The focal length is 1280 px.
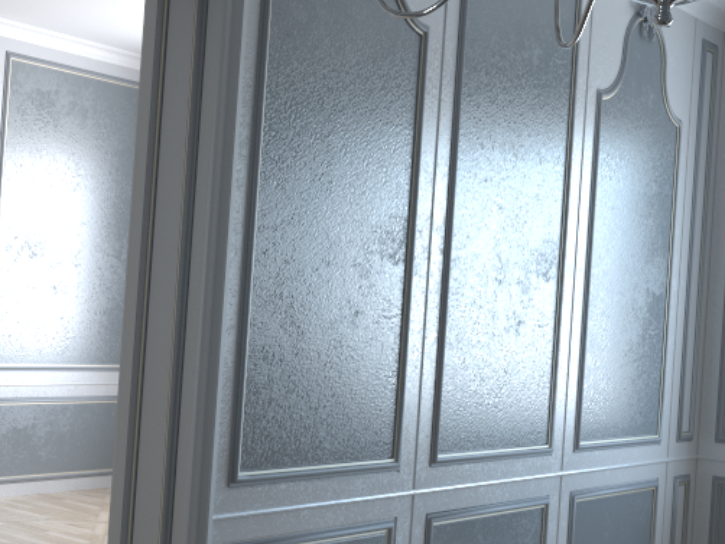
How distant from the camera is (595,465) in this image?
17.4 feet

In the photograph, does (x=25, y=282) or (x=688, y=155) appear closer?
(x=688, y=155)

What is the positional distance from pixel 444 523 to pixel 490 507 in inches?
11.9

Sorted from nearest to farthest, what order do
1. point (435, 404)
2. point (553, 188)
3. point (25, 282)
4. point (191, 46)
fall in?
1. point (191, 46)
2. point (435, 404)
3. point (553, 188)
4. point (25, 282)

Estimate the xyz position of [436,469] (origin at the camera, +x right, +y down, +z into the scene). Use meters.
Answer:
(0.25, 0.67, 4.34)

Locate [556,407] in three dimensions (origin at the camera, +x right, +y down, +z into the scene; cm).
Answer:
(75, 52, 500)

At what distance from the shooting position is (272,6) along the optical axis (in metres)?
3.57

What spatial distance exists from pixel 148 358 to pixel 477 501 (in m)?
1.55

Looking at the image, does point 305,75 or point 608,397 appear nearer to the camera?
point 305,75

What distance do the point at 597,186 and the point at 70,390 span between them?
386 centimetres

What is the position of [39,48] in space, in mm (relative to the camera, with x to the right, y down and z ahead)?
(-1899, -1319, 7438)

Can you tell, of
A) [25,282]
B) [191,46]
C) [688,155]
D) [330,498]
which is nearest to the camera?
[191,46]

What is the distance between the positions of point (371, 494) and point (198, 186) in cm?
120

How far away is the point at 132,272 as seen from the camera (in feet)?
11.8

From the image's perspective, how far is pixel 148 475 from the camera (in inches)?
138

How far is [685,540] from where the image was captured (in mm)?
6032

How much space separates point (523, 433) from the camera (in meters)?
4.80

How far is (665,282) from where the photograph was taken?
5.76 m

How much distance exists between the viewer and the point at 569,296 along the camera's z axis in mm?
5049

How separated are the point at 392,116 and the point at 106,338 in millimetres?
4348

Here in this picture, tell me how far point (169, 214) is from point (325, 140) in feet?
1.81

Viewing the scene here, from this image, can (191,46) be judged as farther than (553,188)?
No

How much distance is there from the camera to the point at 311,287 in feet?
12.3
